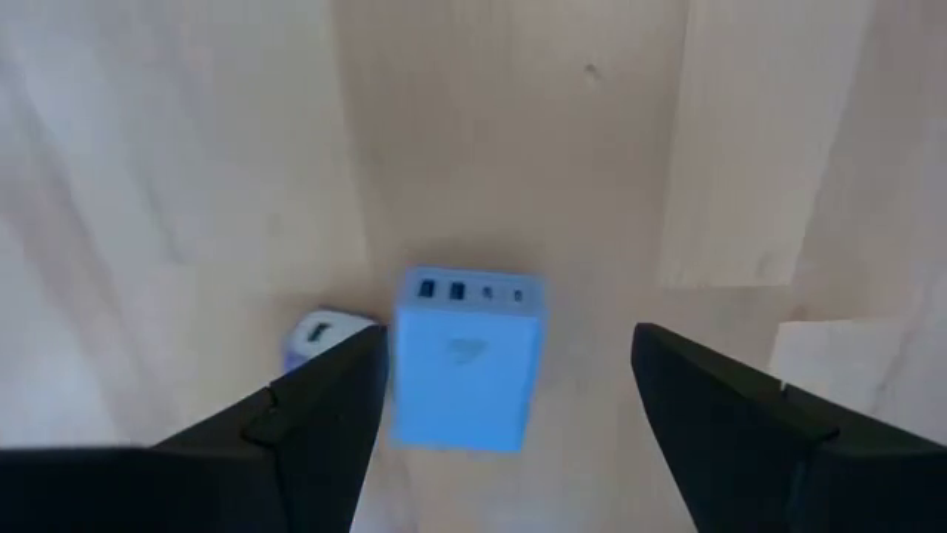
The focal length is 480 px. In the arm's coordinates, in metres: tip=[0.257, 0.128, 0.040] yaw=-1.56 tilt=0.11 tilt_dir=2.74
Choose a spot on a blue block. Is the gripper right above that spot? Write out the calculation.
Blue block: pixel (471, 313)
Going straight down, the gripper lands at: (511, 248)
Error right in the image ≈ -0.012 m
Error up in the image ≈ -0.007 m
Image right, in the arm's axes = (cos(yaw), sin(yaw)) = (cos(-1.56), sin(-1.56)) = (0.011, -1.000)
Image up, in the arm's axes = (-sin(yaw), cos(yaw)) = (1.000, 0.011)
Move = error right · image right + error up · image up = -0.012 · (0.011, -1.000) + (-0.007) · (1.000, 0.011) = (-0.007, 0.012) m
New position = tip + move = (0.257, 0.128) + (-0.007, 0.012) = (0.250, 0.140) m
Distance to move = √((-0.007)² + 0.012²) = 0.014 m
Lined up (within 0.02 m)? 0.014 < 0.02, so yes
